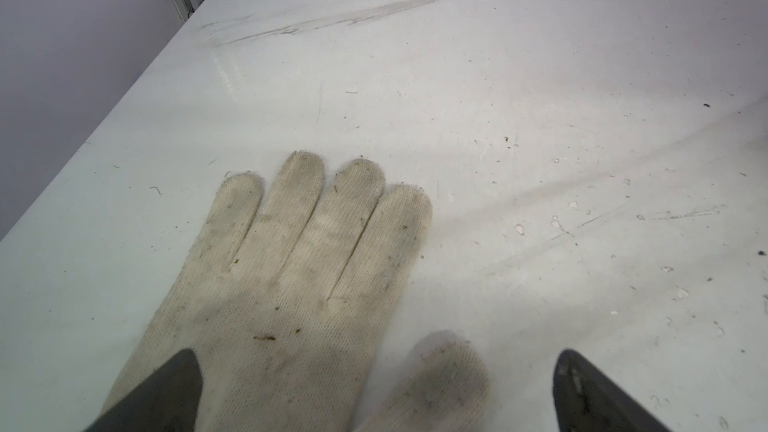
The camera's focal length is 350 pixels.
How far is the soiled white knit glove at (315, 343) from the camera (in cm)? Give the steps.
True span: about 14.7 cm
Edges: (181, 271), (473, 429)
Apparent span = sqrt((473 - 181)^2 + (429 - 271)^2) = 332 px
Distance = focal length * true span / apparent span = 350 * 14.7 / 332 = 15.5 cm
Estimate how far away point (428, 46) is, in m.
0.293
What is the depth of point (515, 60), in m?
0.270
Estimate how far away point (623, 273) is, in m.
0.161
